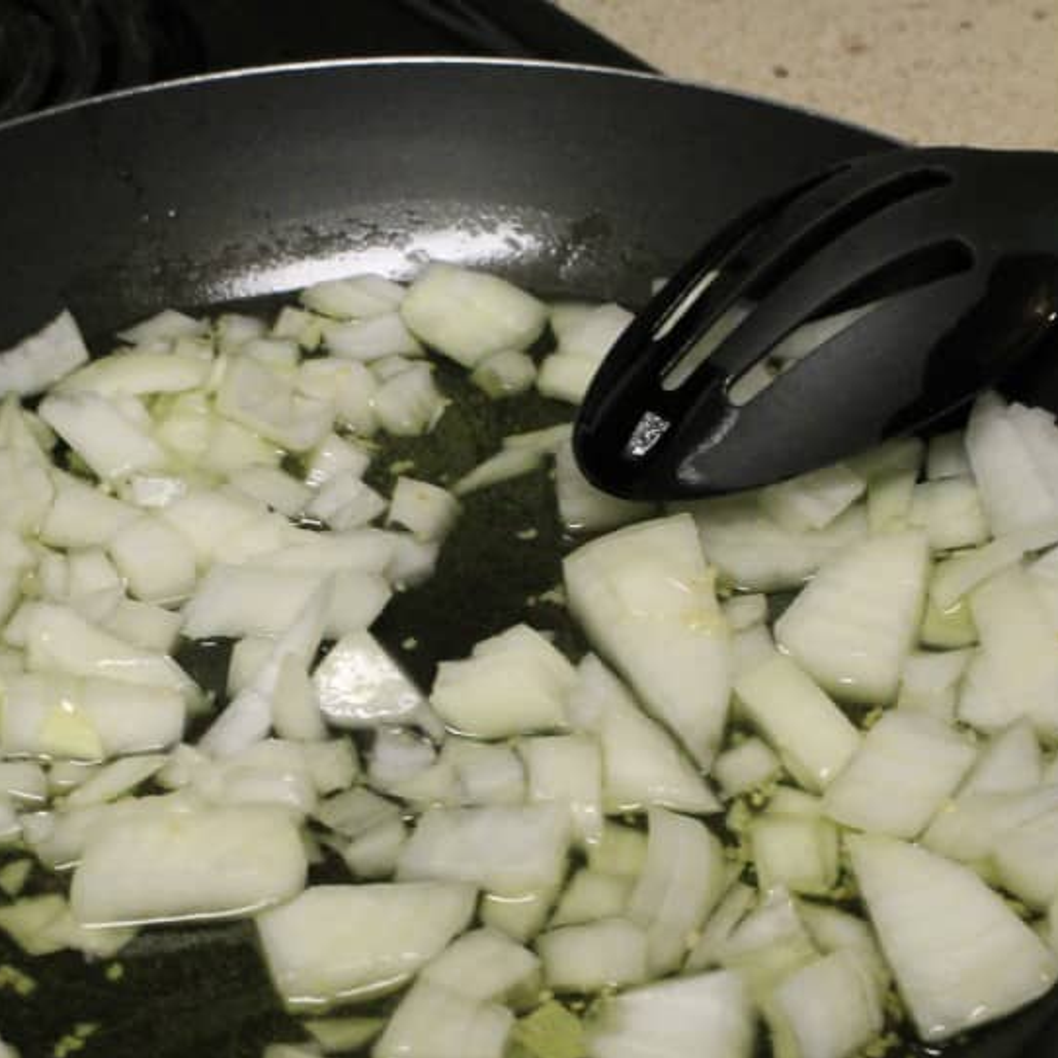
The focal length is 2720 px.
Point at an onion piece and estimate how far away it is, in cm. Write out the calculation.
Location: (658, 625)
Opposite edges: (617, 531), (715, 754)
Apparent span = sqrt((715 - 617)**2 + (754 - 531)**2) = 244 px
Actual span ~ 4.1 cm
Distance = focal length * actual span / apparent span = 2720 * 4.1 / 244 = 45.7 cm
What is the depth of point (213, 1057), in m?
0.415
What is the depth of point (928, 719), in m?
0.443
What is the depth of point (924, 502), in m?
0.478
